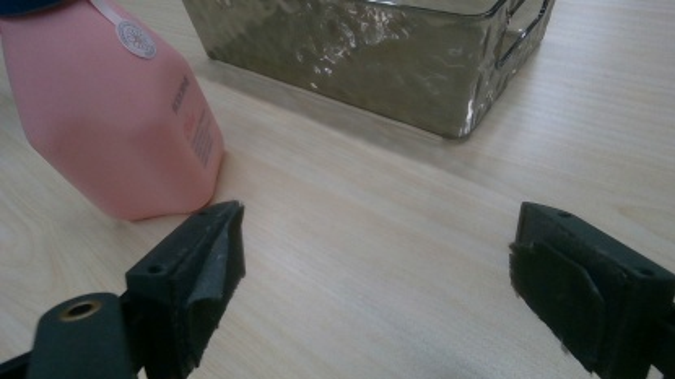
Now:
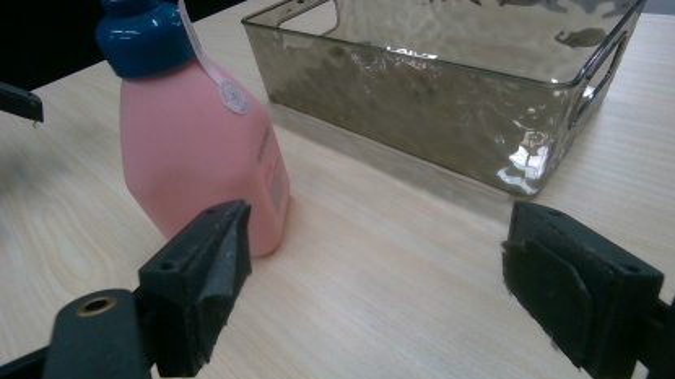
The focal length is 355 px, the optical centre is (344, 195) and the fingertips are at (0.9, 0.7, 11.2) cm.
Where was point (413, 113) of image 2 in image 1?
[344, 58]
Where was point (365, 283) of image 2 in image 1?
[297, 232]
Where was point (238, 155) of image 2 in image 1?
[147, 103]
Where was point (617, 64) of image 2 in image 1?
[549, 4]
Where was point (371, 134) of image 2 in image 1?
[308, 85]
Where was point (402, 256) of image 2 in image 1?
[334, 203]
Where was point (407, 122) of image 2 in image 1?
[340, 69]
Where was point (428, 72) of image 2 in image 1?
[352, 12]
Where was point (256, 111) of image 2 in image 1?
[168, 57]
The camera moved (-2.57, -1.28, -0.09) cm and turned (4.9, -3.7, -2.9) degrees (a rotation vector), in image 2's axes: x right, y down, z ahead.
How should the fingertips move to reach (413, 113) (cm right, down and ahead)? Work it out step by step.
Same point in image 1: (344, 58)
Lens distortion: small
With the camera's turn undone = (344, 58) rotated by (-4.9, 3.7, 2.9) degrees = (373, 92)
Shift in x = 373 - 413 = -40 px
Pixels from centre = 373 - 344 = 29 px
Depth = (focal length * move right - pixels from centre * move ahead) / shift = (355 * (-2.57) - 29 * (-0.09)) / (-40) = (-912.35 - (-2.61)) / (-40) = -909.74 / (-40) = 22.7 cm
Right of the camera = (x - centre x) * depth / focal length = (413 - 344) * 22.7 / 355 = 4.4 cm
Down from the camera = (y - centre y) * depth / focal length = (113 - 195) * 22.7 / 355 = -5.2 cm
From the fingertips = (right, down, depth) - fingertips = (4.4, -5.2, 22.7) - (0.9, 0.7, 11.2) = (3.5, -5.9, 11.5) cm
Would closing now pinch that exact spot? no
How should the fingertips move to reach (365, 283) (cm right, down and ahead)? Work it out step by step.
Same point in image 1: (297, 232)
Lens distortion: small
With the camera's turn undone = (297, 232) rotated by (-4.9, 3.7, 2.9) degrees = (317, 261)
Shift in x = 317 - 365 = -48 px
Pixels from centre = 317 - 344 = -27 px
Depth = (focal length * move right - pixels from centre * move ahead) / shift = (355 * (-2.57) - (-27) * (-0.09)) / (-48) = (-912.35 - 2.43) / (-48) = -914.78 / (-48) = 19.1 cm
Right of the camera = (x - centre x) * depth / focal length = (365 - 344) * 19.1 / 355 = 1.1 cm
Down from the camera = (y - centre y) * depth / focal length = (283 - 195) * 19.1 / 355 = 4.7 cm
From the fingertips = (right, down, depth) - fingertips = (1.1, 4.7, 19.1) - (0.9, 0.7, 11.2) = (0.2, 4.0, 7.9) cm
Would closing now pinch that exact spot? no
